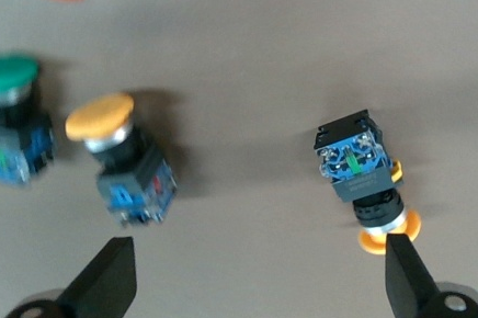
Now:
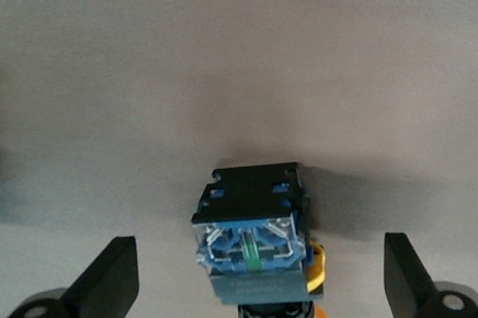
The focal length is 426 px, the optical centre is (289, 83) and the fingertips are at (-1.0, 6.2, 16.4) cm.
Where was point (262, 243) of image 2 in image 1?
[357, 153]
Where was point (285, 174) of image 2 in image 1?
[362, 115]
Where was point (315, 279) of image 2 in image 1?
[395, 173]
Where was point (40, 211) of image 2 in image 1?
[220, 184]
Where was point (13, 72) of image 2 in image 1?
[196, 95]
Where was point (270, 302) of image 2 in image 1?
[371, 193]
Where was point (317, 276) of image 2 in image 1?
[397, 172]
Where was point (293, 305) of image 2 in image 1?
[386, 193]
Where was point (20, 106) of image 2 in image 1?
[201, 115]
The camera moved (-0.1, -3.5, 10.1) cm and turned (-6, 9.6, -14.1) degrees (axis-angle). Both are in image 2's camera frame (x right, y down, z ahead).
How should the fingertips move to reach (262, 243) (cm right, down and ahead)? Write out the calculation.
Same point in image 1: (357, 153)
Lens distortion: small
Corrected for the turn = (357, 153) rotated by (6, -9.6, 14.1) degrees = (272, 113)
Parallax in y = 113 − 243 = -130 px
Pixels from centre = 113 − 83 = 30 px
Depth = (focal length × move down − pixels from centre × move ahead) / parallax = (426 × (-3.5) − 30 × 10.1) / (-130) = (-1491 − 303) / (-130) = -1794 / (-130) = 13.8 cm
Right of the camera = (x − centre x) × depth / focal length = (262 − 289) × 13.8 / 426 = -0.9 cm
Down from the camera = (y − centre y) × depth / focal length = (243 − 83) × 13.8 / 426 = 5.2 cm
Offset = (right, down, depth) − fingertips = (-0.9, 5.2, 13.8) − (-1.0, 6.2, 16.4) = (0.1, -1.0, -2.6) cm
Would the fingertips close on that exact spot? maybe
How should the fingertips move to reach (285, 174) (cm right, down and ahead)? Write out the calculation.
Same point in image 1: (362, 115)
Lens distortion: small
Corrected for the turn = (362, 115) rotated by (6, -9.6, 14.1) degrees = (286, 78)
Parallax in y = 78 − 174 = -96 px
Pixels from centre = 78 − 83 = -5 px
Depth = (focal length × move down − pixels from centre × move ahead) / parallax = (426 × (-3.5) − (-5) × 10.1) / (-96) = (-1491 − (-50.5)) / (-96) = -1440.5 / (-96) = 15.0 cm
Right of the camera = (x − centre x) × depth / focal length = (285 − 289) × 15.0 / 426 = -0.1 cm
Down from the camera = (y − centre y) × depth / focal length = (174 − 83) × 15.0 / 426 = 3.2 cm
Offset = (right, down, depth) − fingertips = (-0.1, 3.2, 15.0) − (-1.0, 6.2, 16.4) = (0.9, -3.0, -1.4) cm
Would the fingertips close on that exact spot? no
